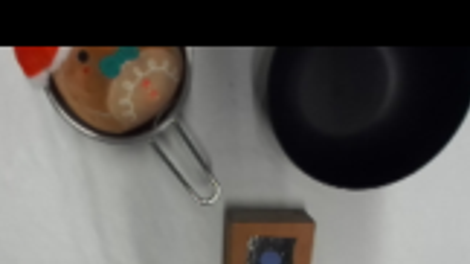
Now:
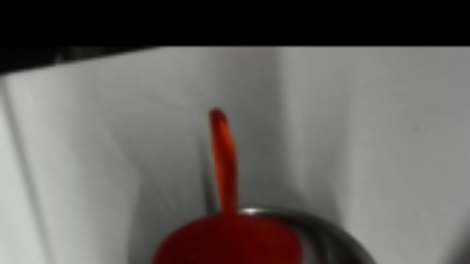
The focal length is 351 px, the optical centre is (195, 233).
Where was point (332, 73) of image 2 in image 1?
out of view
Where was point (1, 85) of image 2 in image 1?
out of view
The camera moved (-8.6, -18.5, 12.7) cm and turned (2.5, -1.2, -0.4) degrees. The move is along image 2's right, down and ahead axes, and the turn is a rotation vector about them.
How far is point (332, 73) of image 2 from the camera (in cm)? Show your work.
Same point in image 1: out of view, so can't triangulate
Estimated depth ≈ 18.4 cm
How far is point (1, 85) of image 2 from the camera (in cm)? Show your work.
Same point in image 1: out of view, so can't triangulate
Estimated depth ≈ 19.0 cm
